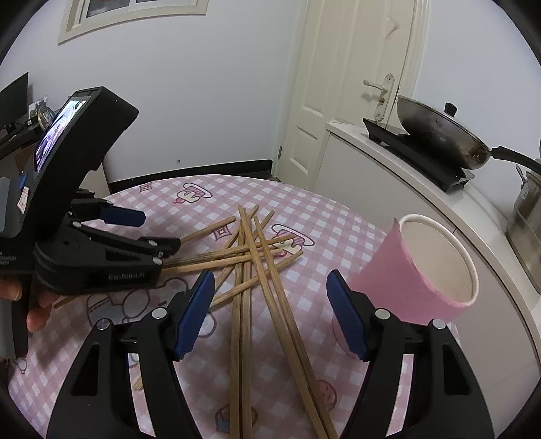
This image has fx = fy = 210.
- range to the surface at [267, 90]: 52.5 in
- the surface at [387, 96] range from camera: 28.2 in
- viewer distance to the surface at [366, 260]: 9.2 in
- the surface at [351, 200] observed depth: 18.8 in
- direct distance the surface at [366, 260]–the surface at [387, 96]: 34.6 in
